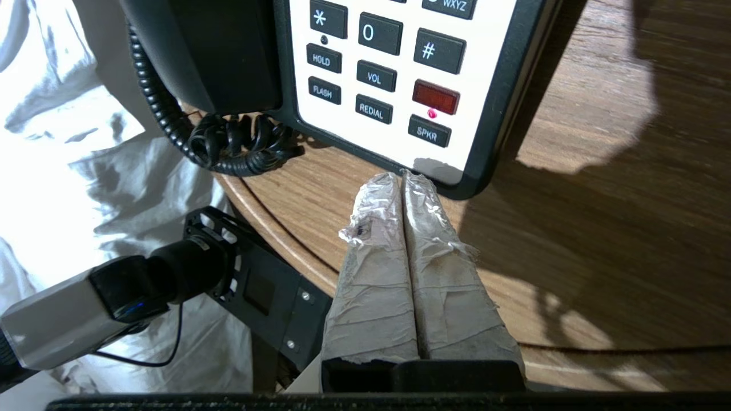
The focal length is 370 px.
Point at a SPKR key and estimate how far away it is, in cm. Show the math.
Location: (429, 131)
Edge pixels: (409, 123), (448, 139)
Size in the image = sqrt((448 - 409)^2 + (139 - 123)^2) = 42 px
True size ≈ 1.4 cm
Depth = focal length * true size / size in the image = 370 * 1.4 / 42 = 12.3 cm
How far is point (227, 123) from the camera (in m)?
0.162
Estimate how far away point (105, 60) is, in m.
0.475
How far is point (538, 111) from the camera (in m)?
0.128
